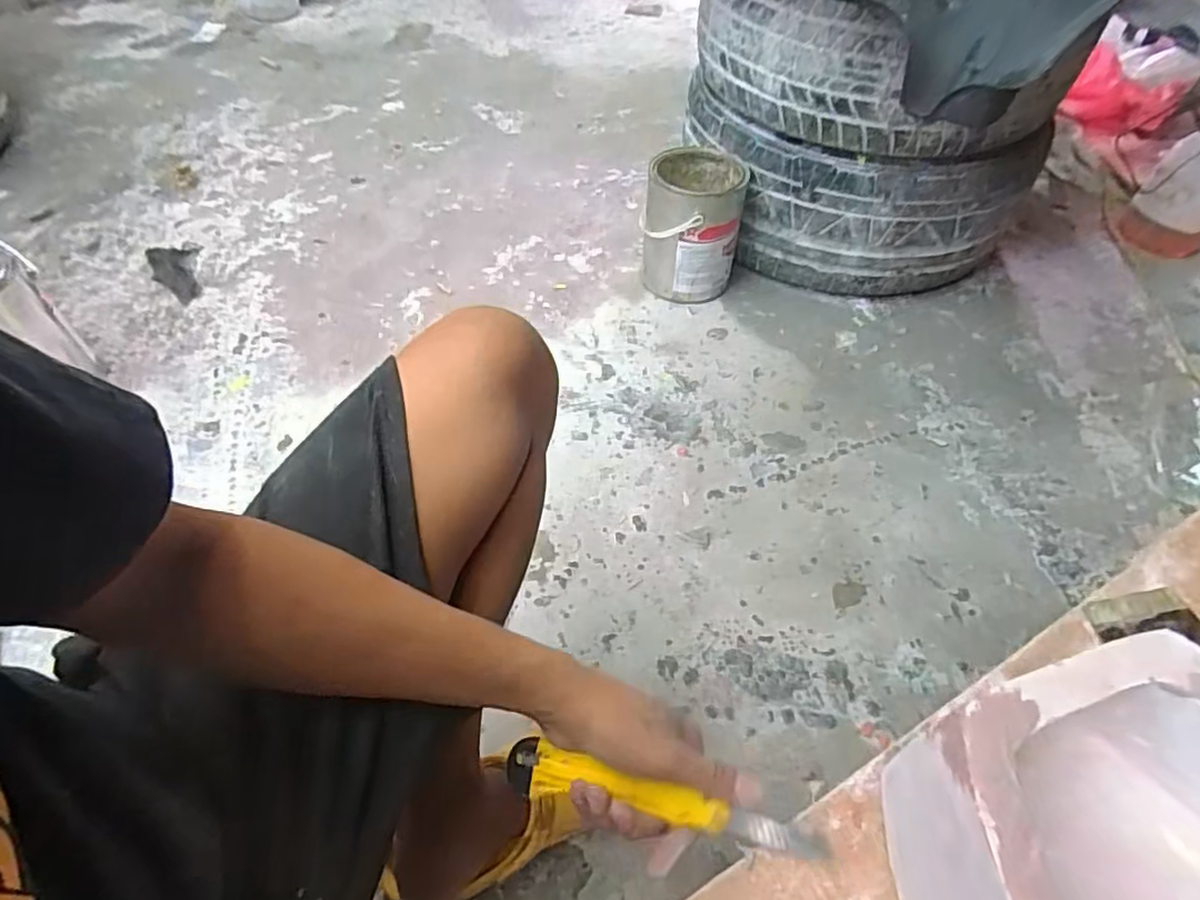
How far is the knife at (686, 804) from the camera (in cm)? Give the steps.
Opposite edges: (510, 751), (828, 857)
Actual span across the line of sight ~ 21.3 cm
Span in the image = sqrt((828 - 510)**2 + (857 - 751)**2) = 335 px
Focal length ~ 640 px
Distance = focal length * actual span / span in the image = 640 * 21.3 / 335 = 40.7 cm
